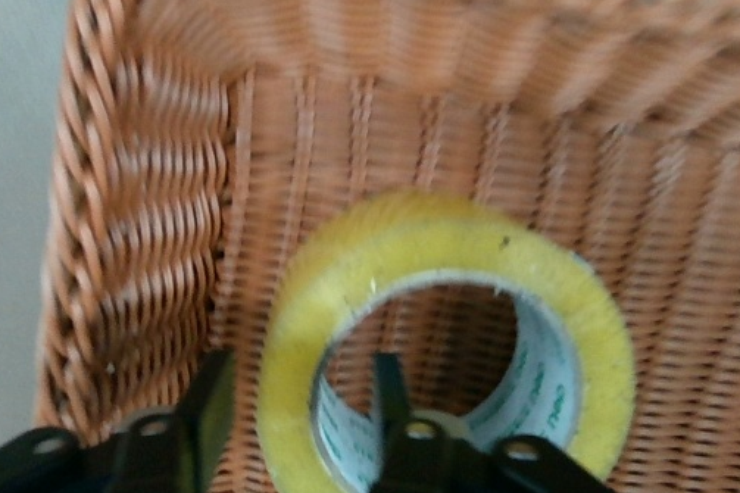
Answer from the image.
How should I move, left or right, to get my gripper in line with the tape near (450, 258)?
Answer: Right!
